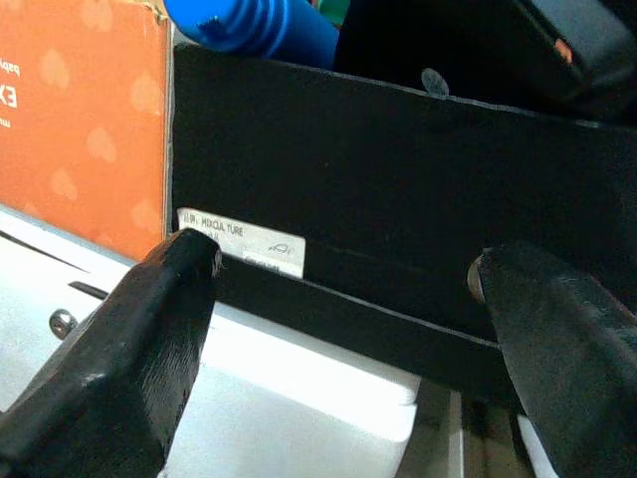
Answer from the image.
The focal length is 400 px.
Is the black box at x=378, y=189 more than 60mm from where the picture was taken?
yes
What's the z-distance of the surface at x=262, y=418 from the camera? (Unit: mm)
about 199mm
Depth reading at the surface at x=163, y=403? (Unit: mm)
about 65mm
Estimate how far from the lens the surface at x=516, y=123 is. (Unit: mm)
about 119mm
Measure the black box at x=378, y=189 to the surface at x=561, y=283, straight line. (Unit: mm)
about 78mm
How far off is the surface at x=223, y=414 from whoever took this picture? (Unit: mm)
about 208mm
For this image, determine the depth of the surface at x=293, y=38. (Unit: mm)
about 145mm
